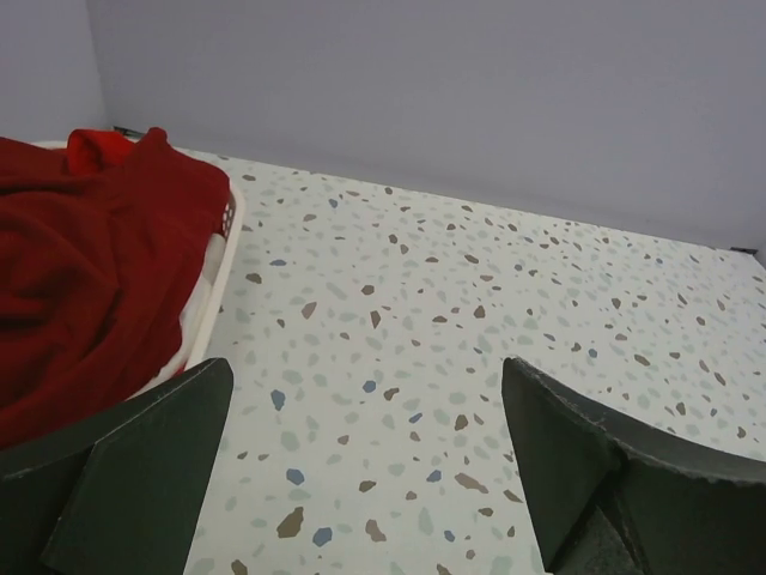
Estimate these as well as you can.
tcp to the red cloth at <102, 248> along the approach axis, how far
137 mm
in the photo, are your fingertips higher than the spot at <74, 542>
yes
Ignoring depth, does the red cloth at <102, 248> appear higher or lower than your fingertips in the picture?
higher
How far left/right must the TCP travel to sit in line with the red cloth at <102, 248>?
left by 174 mm
